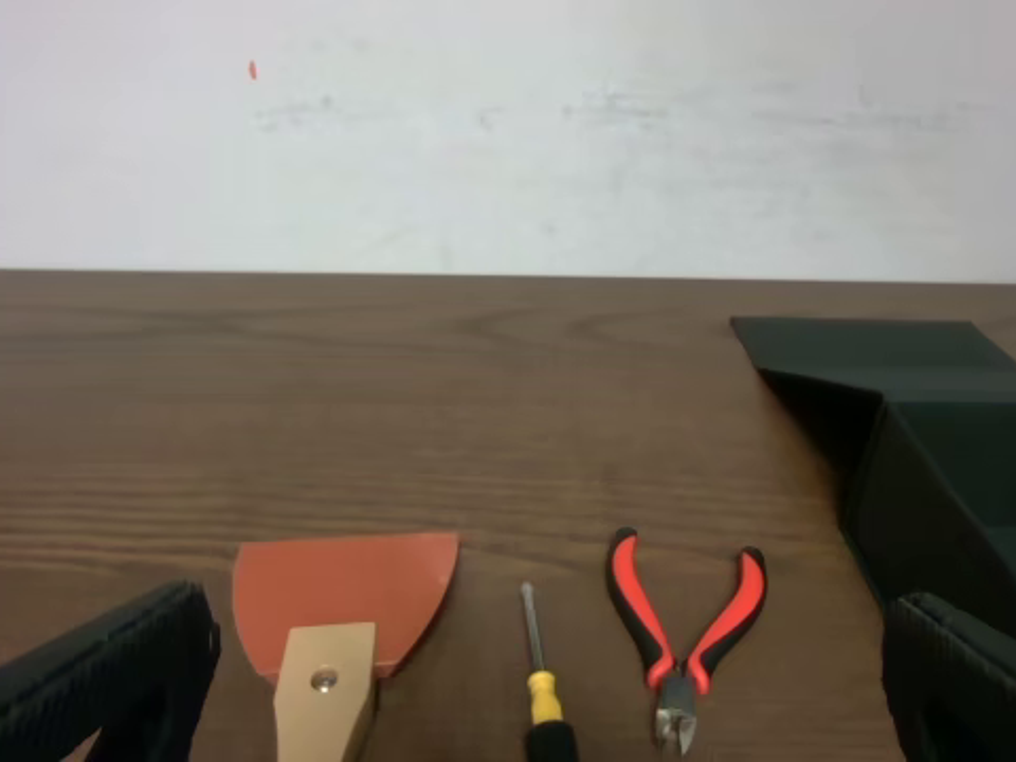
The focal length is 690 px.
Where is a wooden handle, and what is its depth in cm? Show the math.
Location: (324, 684)
Endpoints: (276, 692), (373, 692)
Apparent size = 373 - 276 = 97 px
Physical size ≈ 3.5 cm
Depth = focal length · physical size / apparent size = 690 · 3.5 / 97 = 24.9 cm
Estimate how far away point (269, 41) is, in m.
0.570
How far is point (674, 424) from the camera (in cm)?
43.5
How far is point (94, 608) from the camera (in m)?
0.298
